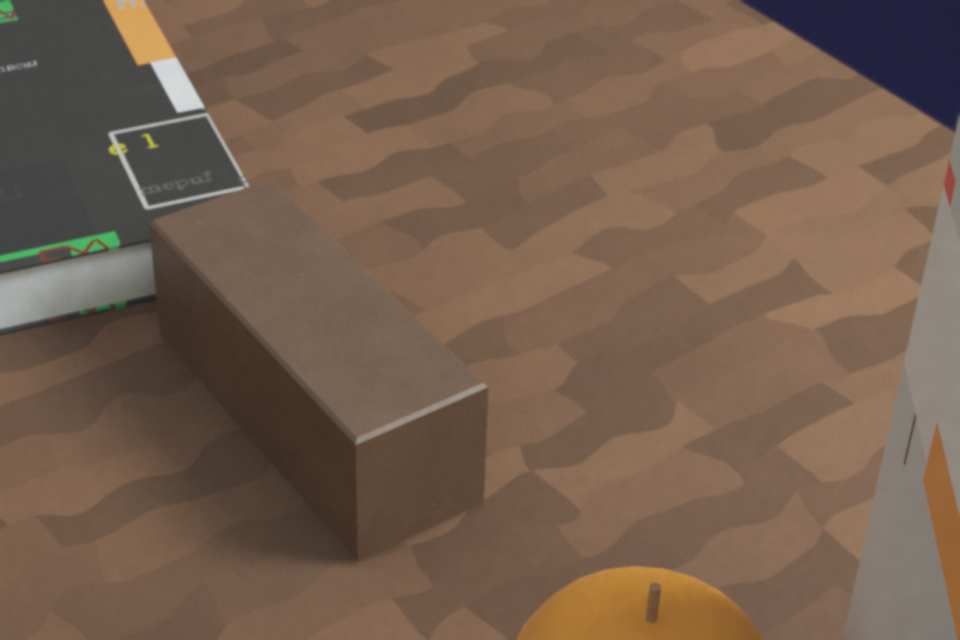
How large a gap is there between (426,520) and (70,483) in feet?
0.329

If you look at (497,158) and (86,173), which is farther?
(497,158)

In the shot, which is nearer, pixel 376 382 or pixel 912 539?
pixel 912 539

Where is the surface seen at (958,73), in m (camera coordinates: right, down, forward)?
(0.630, -0.325, 2.449)

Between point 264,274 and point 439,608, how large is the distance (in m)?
0.107

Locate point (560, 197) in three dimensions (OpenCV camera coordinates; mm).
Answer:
(27, -41, 628)

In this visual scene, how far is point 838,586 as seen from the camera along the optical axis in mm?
492

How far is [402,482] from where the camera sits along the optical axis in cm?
48.5

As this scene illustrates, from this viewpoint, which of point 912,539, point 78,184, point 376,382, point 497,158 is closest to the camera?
point 912,539

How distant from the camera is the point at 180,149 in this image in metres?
0.602

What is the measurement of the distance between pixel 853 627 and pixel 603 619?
0.206ft

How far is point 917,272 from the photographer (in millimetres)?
601

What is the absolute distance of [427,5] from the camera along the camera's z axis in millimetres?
728

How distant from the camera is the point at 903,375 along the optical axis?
38.4 centimetres

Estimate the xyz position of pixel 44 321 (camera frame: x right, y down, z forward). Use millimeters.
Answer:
(-133, 0, 567)

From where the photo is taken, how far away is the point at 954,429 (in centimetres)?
34.0

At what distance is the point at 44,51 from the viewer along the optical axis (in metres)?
0.647

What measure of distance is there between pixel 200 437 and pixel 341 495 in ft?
0.208

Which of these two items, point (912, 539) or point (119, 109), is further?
point (119, 109)

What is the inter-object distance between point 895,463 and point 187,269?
0.221 meters

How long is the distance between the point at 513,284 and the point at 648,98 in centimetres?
12.4

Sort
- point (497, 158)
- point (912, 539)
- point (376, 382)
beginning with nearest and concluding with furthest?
point (912, 539), point (376, 382), point (497, 158)

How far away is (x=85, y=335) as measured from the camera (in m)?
0.564
